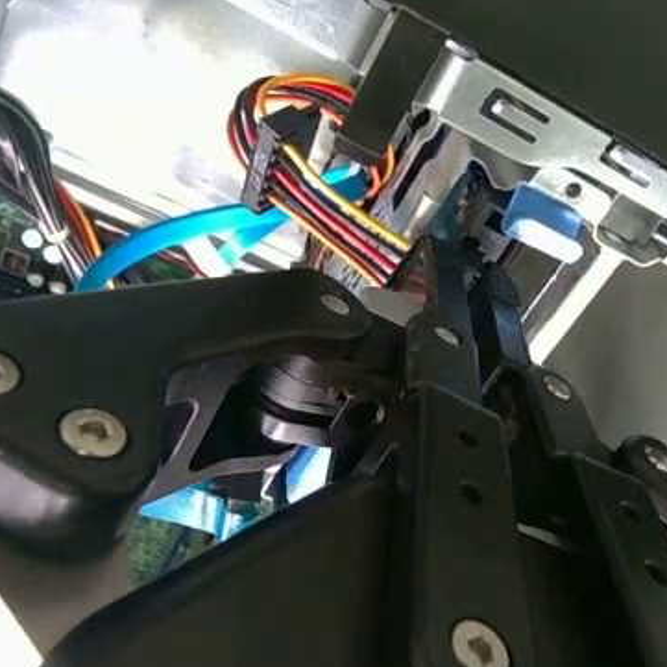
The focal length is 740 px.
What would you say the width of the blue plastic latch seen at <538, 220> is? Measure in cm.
I'd estimate 1.0 cm.

